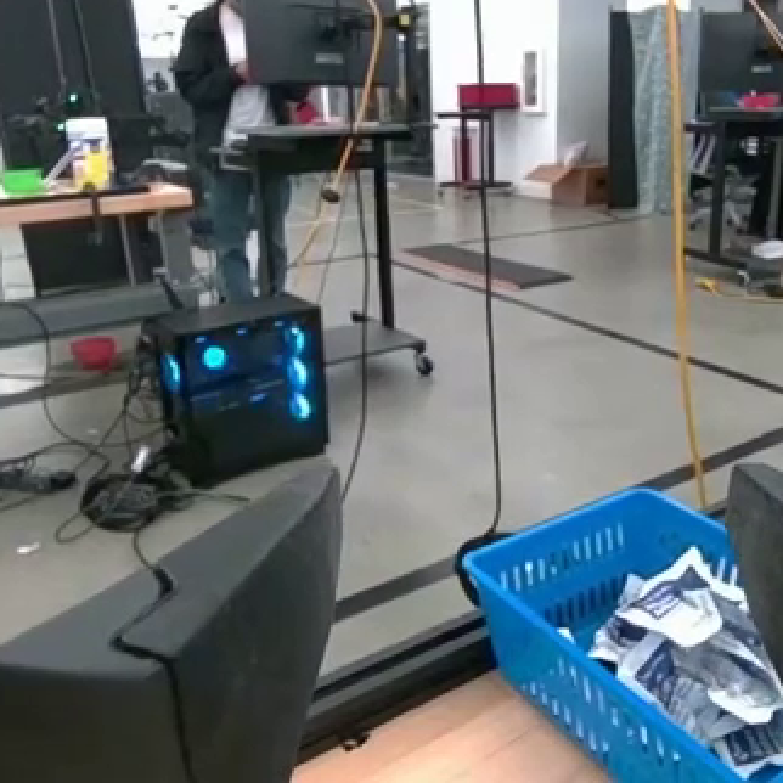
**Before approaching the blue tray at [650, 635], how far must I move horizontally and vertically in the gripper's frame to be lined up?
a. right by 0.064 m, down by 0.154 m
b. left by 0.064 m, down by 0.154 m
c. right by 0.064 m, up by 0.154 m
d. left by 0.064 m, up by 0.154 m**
a. right by 0.064 m, down by 0.154 m

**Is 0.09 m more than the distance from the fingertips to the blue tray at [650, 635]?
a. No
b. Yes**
a. No

